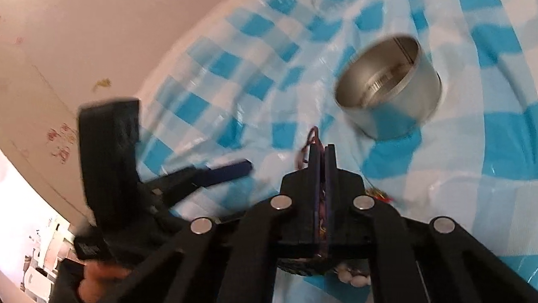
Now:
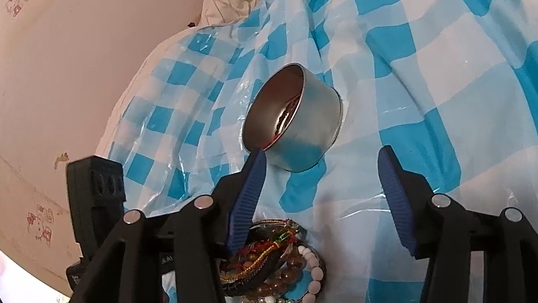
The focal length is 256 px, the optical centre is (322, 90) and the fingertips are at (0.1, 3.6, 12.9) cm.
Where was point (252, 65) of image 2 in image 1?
[343, 32]
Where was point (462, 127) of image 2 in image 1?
out of view
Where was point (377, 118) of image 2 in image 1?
[483, 102]
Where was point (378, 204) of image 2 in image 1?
[479, 179]
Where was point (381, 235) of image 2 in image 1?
[480, 208]
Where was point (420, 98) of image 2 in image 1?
[524, 91]
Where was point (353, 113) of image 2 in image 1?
[459, 94]
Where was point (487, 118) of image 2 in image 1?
out of view
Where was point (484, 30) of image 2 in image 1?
out of view
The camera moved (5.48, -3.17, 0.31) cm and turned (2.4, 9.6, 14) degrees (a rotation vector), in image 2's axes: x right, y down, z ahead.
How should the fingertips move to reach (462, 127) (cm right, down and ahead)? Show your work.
In image 1: out of view, so can't triangulate
Depth by eye ≈ 13.4 cm
Right of the camera ≈ 8.3 cm
Down from the camera ≈ 2.1 cm
From the fingertips = (right, down, depth) - fingertips = (8.3, 2.1, 13.4) - (0.1, 3.6, 12.9) = (8.2, -1.5, 0.5) cm
Between the fingers? no
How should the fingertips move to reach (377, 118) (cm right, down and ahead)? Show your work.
In image 1: (483, 102)
Lens distortion: too large to triangulate
Depth by eye ≈ 19.1 cm
Right of the camera = (x - centre x) * depth / focal length = (377 - 322) * 19.1 / 256 = 4.1 cm
Down from the camera = (y - centre y) * depth / focal length = (118 - 90) * 19.1 / 256 = 2.1 cm
From the fingertips = (right, down, depth) - fingertips = (4.1, 2.1, 19.1) - (0.1, 3.6, 12.9) = (4.0, -1.5, 6.2) cm
Between the fingers? no
